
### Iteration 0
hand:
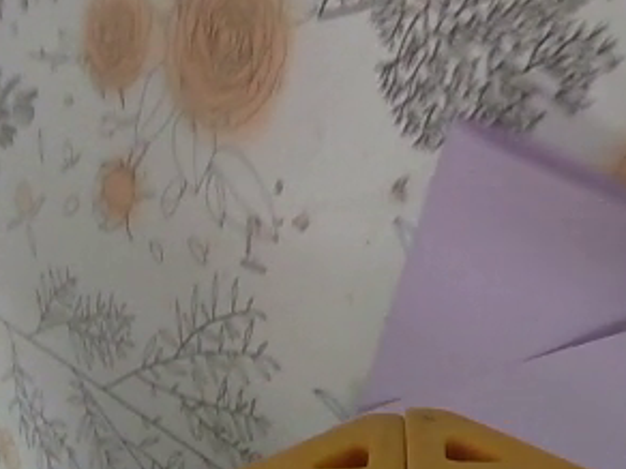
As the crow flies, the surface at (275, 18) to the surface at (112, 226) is 77 mm.
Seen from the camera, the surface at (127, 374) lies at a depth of 218 mm.

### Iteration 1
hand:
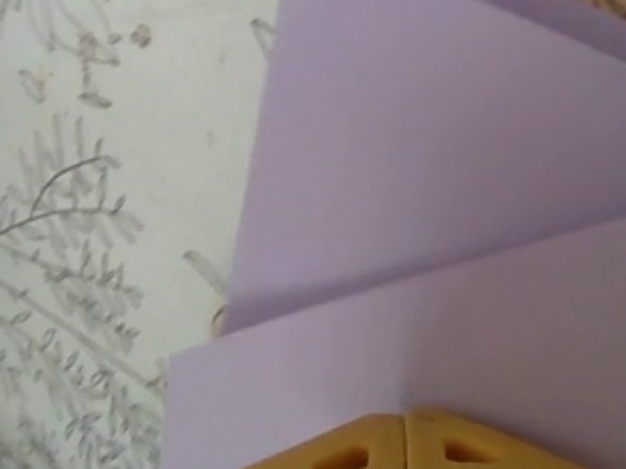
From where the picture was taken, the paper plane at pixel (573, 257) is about 75 mm away.
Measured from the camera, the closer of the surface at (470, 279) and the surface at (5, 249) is the surface at (470, 279).
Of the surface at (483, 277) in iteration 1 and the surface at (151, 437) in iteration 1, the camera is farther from the surface at (151, 437) in iteration 1.

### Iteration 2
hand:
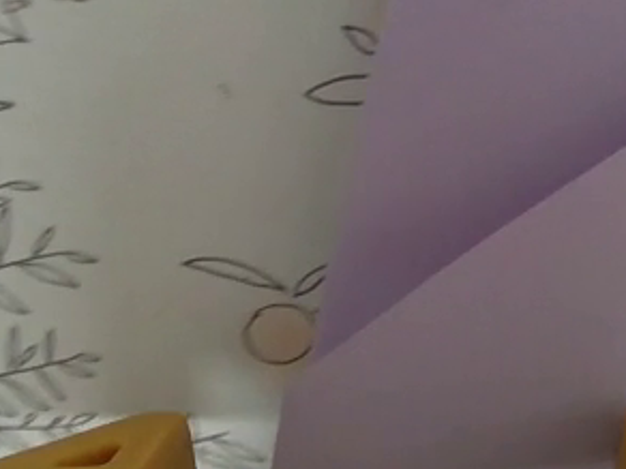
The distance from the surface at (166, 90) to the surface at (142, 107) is 3 mm.

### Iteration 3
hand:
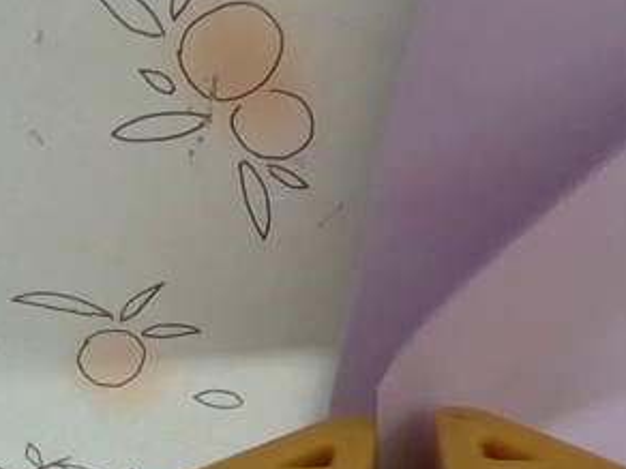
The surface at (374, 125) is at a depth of 104 mm.
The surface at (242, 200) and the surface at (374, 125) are 19 mm apart.
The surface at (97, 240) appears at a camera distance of 108 mm.

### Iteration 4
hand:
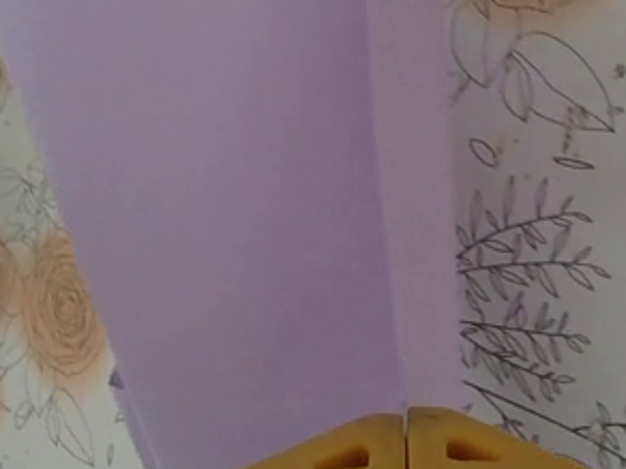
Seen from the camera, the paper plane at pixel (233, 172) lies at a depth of 122 mm.
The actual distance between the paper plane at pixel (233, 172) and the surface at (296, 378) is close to 31 mm.
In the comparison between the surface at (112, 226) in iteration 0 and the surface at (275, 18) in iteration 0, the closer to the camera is the surface at (275, 18) in iteration 0.
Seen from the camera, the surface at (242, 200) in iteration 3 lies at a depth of 107 mm.
